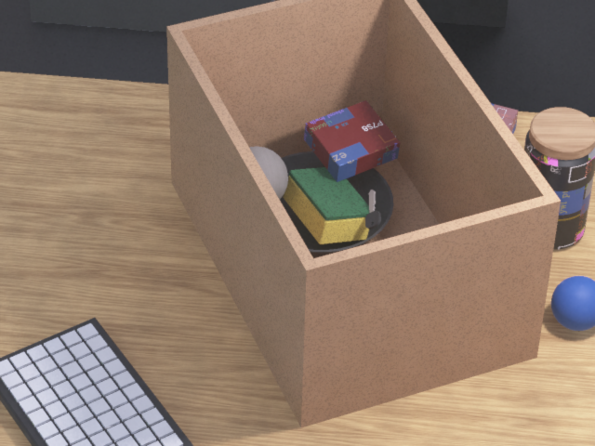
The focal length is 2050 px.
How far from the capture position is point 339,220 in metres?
2.140

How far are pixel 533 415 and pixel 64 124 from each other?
0.658 m

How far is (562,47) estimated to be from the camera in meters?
3.772

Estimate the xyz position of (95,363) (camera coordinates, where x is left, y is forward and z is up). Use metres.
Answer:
(0.202, 2.050, -0.141)

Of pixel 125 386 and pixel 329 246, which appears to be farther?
pixel 329 246

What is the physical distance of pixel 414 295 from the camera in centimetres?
194.9

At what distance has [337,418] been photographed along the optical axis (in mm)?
2027

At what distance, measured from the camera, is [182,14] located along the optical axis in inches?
147.37

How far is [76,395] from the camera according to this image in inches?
79.51

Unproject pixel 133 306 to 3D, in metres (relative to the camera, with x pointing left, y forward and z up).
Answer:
(0.171, 2.132, -0.087)

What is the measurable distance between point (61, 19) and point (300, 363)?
76.32 inches

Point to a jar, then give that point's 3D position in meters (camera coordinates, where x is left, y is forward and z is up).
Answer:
[565, 165], at (-0.276, 2.114, 0.059)

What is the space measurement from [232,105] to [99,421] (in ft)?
1.321

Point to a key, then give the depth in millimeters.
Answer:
(373, 215), 2145 millimeters

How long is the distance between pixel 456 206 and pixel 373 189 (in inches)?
4.57

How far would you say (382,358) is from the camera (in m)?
1.994

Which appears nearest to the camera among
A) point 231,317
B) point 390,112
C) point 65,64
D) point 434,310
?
point 434,310

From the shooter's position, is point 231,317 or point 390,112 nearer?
point 231,317

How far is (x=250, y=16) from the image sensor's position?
213.5cm
